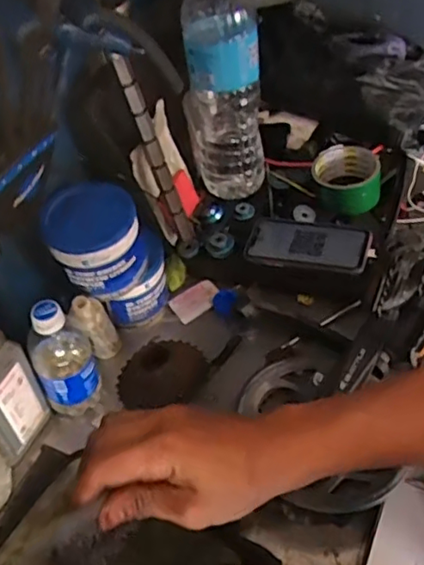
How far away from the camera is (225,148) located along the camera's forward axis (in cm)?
80.0

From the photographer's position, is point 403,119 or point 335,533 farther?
point 403,119

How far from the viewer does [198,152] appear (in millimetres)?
821

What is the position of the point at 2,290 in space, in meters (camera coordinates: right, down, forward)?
(-0.224, 0.008, 0.642)

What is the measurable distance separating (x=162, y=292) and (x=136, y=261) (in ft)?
0.286

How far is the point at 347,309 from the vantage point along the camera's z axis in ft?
2.484

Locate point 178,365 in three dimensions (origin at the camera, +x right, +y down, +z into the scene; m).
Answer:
(-0.039, 0.096, 0.703)

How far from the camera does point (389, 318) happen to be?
27.58 inches

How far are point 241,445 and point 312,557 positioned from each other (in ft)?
0.873

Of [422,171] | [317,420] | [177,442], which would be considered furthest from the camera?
[422,171]

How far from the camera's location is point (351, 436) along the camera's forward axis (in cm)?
39.9

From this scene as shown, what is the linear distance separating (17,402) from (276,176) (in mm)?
462

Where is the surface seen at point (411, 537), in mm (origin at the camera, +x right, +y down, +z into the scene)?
(449, 575, 1362)

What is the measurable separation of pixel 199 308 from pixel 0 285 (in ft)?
0.849

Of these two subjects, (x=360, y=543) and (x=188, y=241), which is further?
(x=188, y=241)

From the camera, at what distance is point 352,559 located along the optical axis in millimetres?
571

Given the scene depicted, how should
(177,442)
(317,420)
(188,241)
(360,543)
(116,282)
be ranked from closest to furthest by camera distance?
(177,442) < (317,420) < (360,543) < (116,282) < (188,241)

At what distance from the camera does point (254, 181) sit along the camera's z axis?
83.7 centimetres

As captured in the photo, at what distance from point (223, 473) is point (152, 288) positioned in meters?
0.389

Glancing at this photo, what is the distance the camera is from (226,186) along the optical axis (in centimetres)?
83.4

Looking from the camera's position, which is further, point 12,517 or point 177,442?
point 12,517

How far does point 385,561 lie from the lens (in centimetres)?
133.6

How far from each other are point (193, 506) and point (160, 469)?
0.033m
